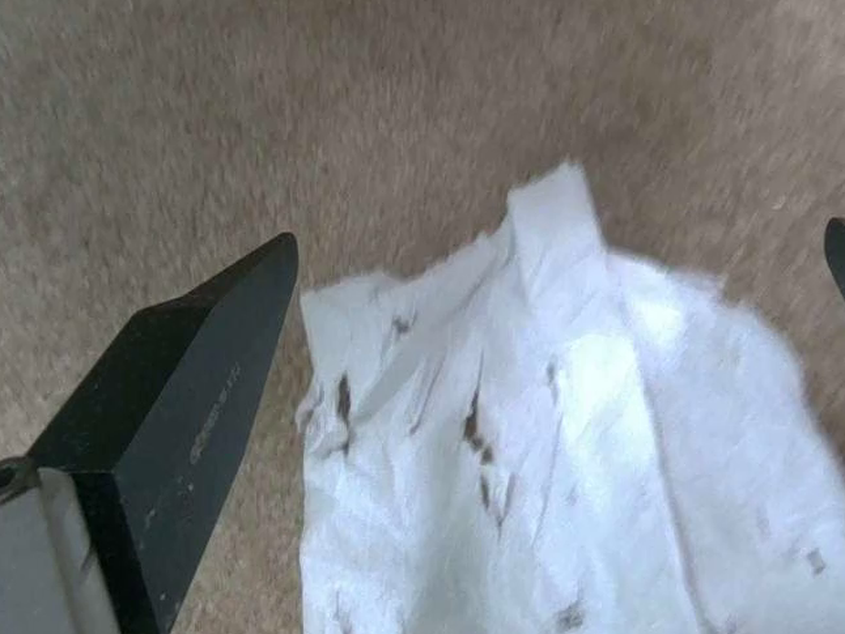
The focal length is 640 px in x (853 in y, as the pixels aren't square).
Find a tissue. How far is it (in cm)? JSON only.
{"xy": [573, 471], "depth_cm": 16.1}
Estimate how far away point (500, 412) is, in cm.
17.1
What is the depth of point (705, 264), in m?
0.198
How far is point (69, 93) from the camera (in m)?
0.230
